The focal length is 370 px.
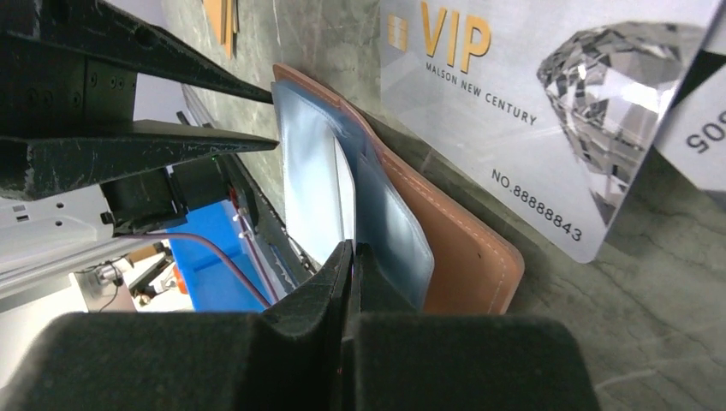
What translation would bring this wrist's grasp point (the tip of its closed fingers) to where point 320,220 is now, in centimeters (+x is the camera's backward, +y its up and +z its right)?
(-2.6, 1.1, -1.7)

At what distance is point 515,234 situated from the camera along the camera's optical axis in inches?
3.84

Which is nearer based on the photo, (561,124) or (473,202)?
(561,124)

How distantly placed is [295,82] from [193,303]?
0.553 metres

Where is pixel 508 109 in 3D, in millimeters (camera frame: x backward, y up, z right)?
(-78, 20, 29)

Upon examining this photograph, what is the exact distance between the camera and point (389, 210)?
129 mm

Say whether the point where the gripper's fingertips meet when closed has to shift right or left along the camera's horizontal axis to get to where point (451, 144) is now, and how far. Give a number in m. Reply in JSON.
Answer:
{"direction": "right", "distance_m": 0.028}

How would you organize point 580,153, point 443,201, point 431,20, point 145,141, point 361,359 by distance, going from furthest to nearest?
point 145,141
point 443,201
point 431,20
point 580,153
point 361,359

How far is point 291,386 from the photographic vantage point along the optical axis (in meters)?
0.048

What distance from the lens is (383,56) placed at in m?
0.120

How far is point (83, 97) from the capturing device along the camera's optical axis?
0.499 feet

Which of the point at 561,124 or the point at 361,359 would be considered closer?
the point at 361,359

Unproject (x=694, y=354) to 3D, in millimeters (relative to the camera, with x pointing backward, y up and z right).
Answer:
(-69, -28, 61)

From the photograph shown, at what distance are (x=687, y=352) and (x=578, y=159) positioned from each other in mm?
43

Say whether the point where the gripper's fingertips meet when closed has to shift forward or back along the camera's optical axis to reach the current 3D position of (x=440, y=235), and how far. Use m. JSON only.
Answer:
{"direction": "back", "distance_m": 0.030}

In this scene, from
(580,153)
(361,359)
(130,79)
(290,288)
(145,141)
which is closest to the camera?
(361,359)

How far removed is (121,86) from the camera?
6.95 inches

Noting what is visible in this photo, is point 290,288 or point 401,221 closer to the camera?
point 401,221

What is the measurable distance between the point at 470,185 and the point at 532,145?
33 millimetres

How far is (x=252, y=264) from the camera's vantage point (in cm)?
66.7

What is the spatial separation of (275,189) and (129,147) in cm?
17.1

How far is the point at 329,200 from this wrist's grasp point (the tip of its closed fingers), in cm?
2.7

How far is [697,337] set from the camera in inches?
2.65

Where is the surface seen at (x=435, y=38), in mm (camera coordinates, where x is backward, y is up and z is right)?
(-94, 42, 17)

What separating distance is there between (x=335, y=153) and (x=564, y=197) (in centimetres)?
9.4

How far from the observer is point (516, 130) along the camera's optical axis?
0.077m

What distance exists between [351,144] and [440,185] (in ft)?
0.131
